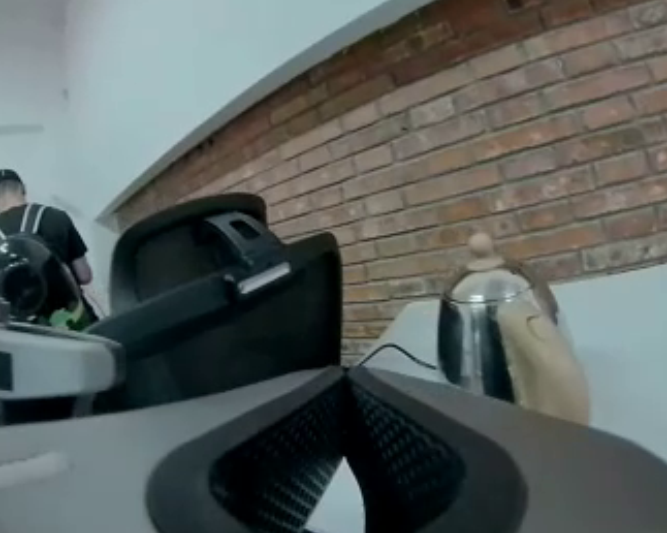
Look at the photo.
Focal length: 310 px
- What depth does the camera see the spot at pixel (143, 350) at (millimeters)? No need to be exact. Leave out the unit.
= 337
- What depth does the camera see the spot at pixel (143, 141) at (millimeters)? No need to be exact. Leave out the unit.
= 1152
- Along the viewing direction, how far away is the spot at pixel (401, 457) (millimeters)? No need to be exact. Leave out the unit.
= 78
- Guess how far the spot at pixel (238, 137) is from the lens. Answer in millimeters. No need to be exact. Leave out the unit.
= 1028
- So how far is the spot at pixel (461, 275) from the spot at pixel (143, 141) (millimeters)? No need to be exact. Leave out the unit.
= 1374
- Depth-wise, how much farther is the spot at pixel (77, 67) than the spot at pixel (461, 275) (millimeters)? No need to be exact. Leave out the unit.
= 1223
